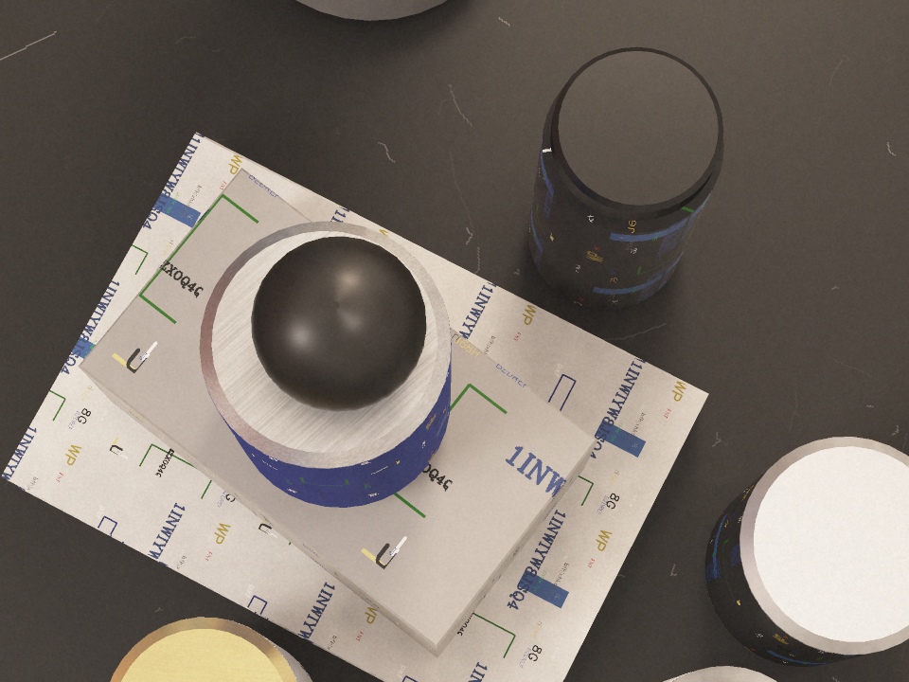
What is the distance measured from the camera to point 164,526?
81.0 centimetres

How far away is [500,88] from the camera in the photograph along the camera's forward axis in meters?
0.876

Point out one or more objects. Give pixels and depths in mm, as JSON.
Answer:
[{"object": "jar", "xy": [623, 176], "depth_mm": 711}]

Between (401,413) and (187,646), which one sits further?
(187,646)

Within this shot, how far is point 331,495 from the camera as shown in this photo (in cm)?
69.8

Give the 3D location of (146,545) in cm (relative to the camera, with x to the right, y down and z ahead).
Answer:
(-11.5, 7.6, 80.8)

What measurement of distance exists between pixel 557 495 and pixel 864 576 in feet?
0.357

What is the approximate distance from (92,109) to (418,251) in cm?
15.1

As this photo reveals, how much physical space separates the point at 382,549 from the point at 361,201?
0.185 m

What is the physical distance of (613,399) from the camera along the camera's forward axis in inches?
32.25

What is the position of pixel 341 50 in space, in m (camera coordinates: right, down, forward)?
(-0.046, -0.118, 0.878)

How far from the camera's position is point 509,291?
2.822 ft

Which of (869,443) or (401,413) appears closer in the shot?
(401,413)

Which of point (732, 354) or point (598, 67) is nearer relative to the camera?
point (598, 67)

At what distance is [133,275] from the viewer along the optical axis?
0.828 m

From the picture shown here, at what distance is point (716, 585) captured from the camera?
2.649ft

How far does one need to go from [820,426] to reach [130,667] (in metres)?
0.295

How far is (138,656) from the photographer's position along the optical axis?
0.712 metres
